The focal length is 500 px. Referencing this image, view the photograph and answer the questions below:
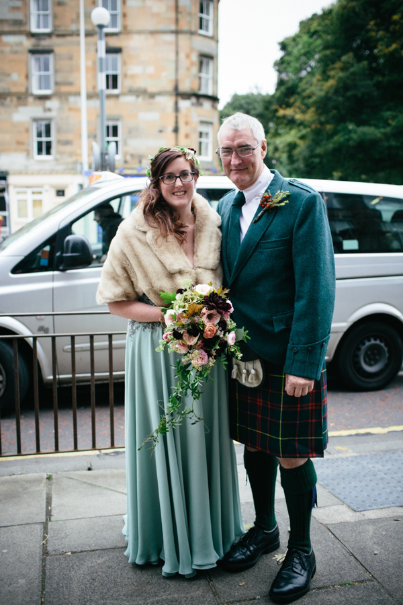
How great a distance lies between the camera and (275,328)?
2221mm

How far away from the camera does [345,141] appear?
1712 centimetres

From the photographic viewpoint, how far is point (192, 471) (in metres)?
2.39

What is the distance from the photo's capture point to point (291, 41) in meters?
28.4

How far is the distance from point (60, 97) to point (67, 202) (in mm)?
22440

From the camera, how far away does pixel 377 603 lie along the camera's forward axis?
216 centimetres

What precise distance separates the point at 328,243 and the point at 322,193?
10.4ft

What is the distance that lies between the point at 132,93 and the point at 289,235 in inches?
977

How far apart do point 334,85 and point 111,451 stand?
16705 mm

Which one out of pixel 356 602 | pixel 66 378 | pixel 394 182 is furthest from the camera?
pixel 394 182

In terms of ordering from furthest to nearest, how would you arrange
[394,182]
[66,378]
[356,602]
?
[394,182] > [66,378] > [356,602]

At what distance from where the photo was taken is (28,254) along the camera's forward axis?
15.0 ft

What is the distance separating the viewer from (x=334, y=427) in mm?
4602

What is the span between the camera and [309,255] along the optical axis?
213 centimetres

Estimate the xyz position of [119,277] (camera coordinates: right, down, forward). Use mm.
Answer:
(-384, -114, 2338)

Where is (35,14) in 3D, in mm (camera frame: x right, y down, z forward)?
(-8086, -14056, 24453)

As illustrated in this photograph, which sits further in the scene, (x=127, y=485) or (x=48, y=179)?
(x=48, y=179)

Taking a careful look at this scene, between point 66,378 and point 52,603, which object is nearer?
point 52,603

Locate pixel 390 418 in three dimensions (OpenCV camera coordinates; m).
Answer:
(1.81, 1.11, 4.79)

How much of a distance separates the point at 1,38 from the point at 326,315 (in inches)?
1099

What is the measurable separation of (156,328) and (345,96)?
17434mm

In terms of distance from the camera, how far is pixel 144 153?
2489 centimetres

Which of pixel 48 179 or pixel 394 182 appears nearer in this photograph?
pixel 394 182
